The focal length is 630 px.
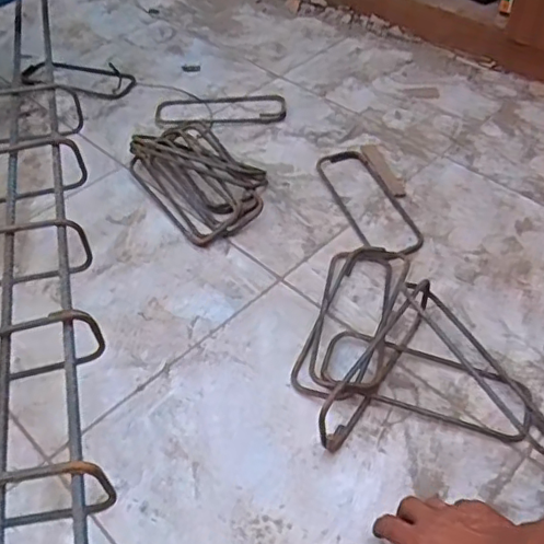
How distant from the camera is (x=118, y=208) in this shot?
103.2 cm

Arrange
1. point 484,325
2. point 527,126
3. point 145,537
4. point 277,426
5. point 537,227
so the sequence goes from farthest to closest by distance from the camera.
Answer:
point 527,126
point 537,227
point 484,325
point 277,426
point 145,537

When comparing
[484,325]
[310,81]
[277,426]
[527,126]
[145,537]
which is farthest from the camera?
[310,81]

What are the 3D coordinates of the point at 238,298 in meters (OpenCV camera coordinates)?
(-0.049, 0.038, 0.906)

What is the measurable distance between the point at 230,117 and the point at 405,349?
0.582 m

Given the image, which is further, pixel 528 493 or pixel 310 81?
pixel 310 81

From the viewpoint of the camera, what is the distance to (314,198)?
1032 millimetres

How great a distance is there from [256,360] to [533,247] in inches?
18.05

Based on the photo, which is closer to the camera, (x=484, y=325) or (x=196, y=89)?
(x=484, y=325)

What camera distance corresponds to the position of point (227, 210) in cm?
99.9

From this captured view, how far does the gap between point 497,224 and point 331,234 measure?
25.7 cm

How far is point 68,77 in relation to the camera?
127.9cm

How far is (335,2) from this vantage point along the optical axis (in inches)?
55.14

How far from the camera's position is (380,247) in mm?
929

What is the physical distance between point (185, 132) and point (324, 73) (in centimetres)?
35.6

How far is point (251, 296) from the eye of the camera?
2.979 ft

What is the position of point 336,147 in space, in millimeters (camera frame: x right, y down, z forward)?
(115, -222, 1116)

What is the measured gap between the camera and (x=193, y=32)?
1374 mm

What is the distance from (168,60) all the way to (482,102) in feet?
2.083

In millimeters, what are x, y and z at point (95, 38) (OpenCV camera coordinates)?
(-392, -519, 1385)

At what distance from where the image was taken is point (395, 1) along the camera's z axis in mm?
1341

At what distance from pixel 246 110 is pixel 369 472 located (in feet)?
2.398
